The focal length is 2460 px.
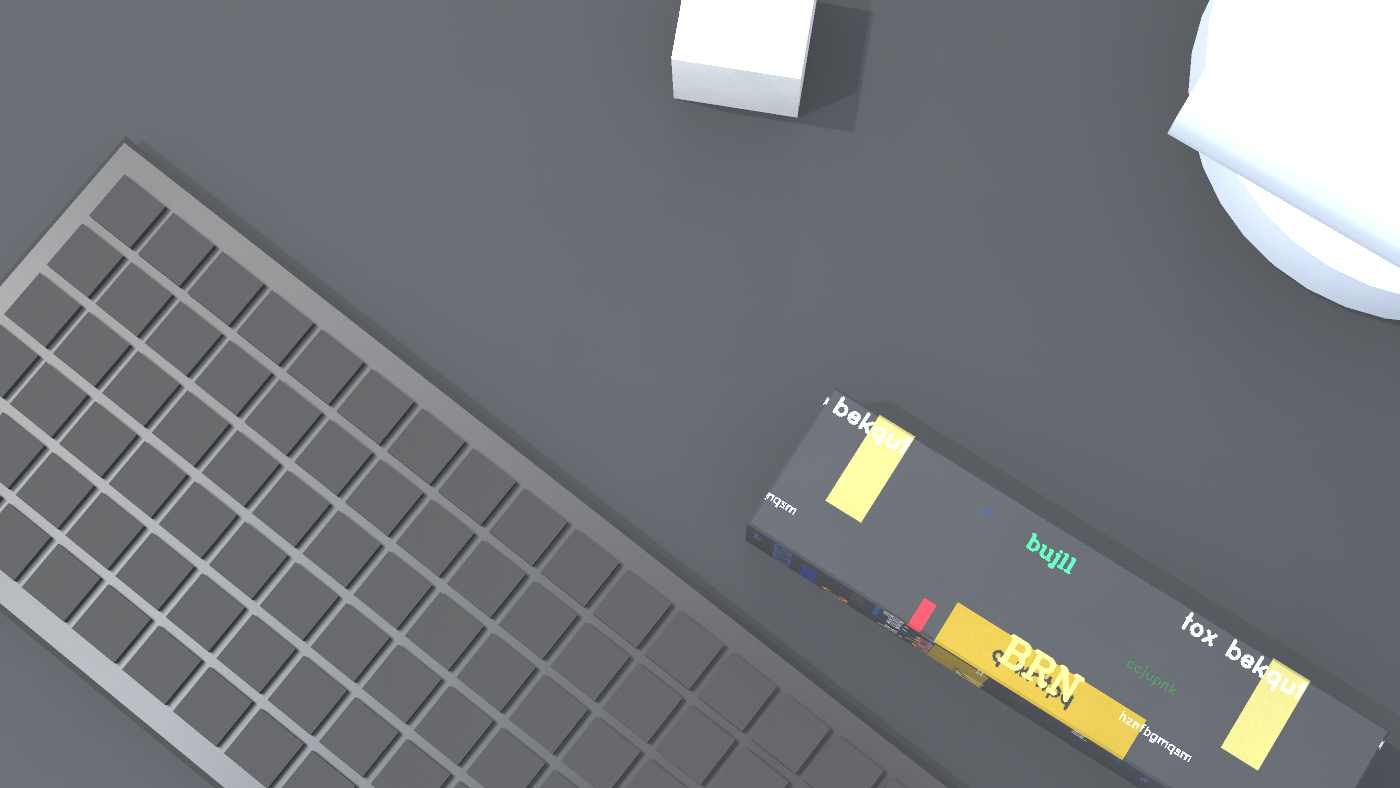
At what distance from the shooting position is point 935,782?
69.2 centimetres

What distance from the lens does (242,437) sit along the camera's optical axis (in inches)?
27.97

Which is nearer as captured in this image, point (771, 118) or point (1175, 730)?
point (1175, 730)

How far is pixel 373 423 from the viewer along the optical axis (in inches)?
27.99

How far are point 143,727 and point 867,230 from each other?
256mm

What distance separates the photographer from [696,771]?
690 millimetres

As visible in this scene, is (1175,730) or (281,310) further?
(281,310)

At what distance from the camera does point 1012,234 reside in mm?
738

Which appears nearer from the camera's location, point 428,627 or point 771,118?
point 428,627

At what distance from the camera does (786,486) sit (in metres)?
0.687

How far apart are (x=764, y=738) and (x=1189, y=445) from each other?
0.154 m

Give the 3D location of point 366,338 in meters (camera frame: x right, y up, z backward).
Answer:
(-0.097, 0.016, -0.719)

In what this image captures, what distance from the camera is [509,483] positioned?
707mm

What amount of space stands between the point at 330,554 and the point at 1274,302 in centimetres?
28.8

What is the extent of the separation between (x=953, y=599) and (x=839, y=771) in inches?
2.31

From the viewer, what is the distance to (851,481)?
688 mm

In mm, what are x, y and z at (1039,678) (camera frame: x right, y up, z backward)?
(93, -78, -676)
